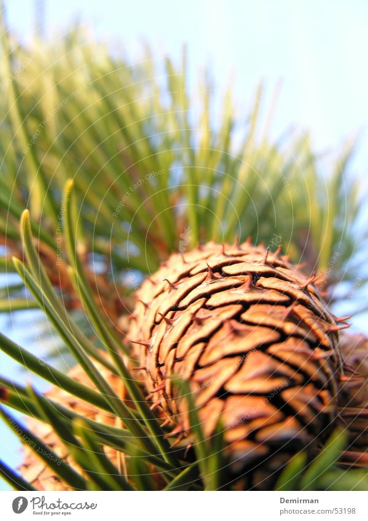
the pine cone at (241, 353) camera depth - 7 in.
